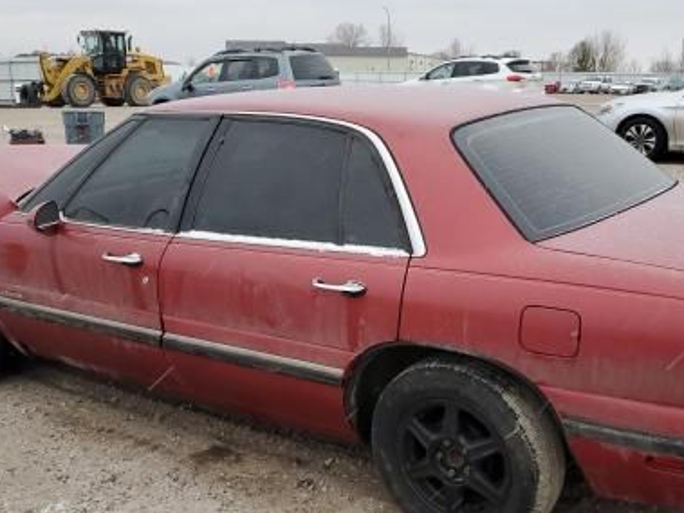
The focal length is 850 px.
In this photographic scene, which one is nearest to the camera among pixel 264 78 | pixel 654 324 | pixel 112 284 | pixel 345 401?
pixel 654 324

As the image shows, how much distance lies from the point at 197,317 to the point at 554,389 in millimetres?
1445

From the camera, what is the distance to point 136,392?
4229 mm

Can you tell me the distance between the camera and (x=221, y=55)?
16828 mm

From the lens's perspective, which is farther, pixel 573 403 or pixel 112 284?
pixel 112 284

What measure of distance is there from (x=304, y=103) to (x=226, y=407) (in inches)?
48.8

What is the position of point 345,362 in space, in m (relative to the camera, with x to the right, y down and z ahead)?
(0.01, 0.36, 2.87)

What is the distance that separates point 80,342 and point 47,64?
2986 cm

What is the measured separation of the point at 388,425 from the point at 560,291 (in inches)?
30.8

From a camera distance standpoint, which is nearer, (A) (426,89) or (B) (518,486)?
(B) (518,486)

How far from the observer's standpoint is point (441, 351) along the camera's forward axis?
2720 mm

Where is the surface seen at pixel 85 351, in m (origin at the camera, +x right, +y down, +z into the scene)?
(-1.13, 0.42, 3.79)

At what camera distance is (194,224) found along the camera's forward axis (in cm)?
333

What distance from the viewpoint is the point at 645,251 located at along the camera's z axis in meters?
2.48

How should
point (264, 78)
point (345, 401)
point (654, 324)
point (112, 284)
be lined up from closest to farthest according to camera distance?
1. point (654, 324)
2. point (345, 401)
3. point (112, 284)
4. point (264, 78)

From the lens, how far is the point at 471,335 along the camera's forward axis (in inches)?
100

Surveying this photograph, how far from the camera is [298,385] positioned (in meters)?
3.03

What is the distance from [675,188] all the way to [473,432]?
4.76 feet

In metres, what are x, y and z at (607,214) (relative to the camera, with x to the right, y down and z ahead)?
(0.92, -0.15, 2.91)

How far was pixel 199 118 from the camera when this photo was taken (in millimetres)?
3529

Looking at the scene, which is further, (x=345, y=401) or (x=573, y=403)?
(x=345, y=401)

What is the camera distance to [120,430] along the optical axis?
3831 mm

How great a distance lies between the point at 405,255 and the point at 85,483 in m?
1.65
